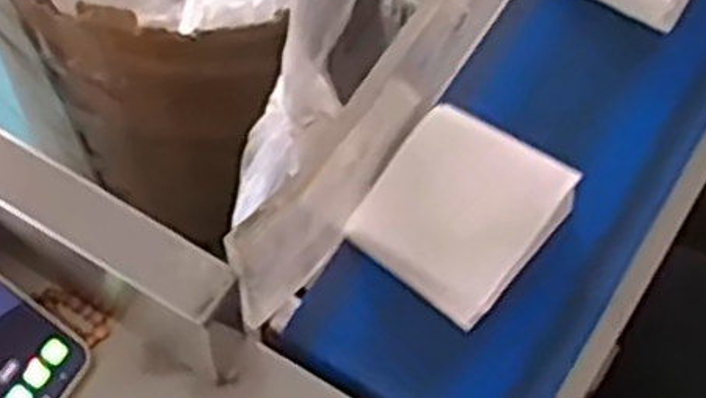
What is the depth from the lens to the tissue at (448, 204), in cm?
58.4
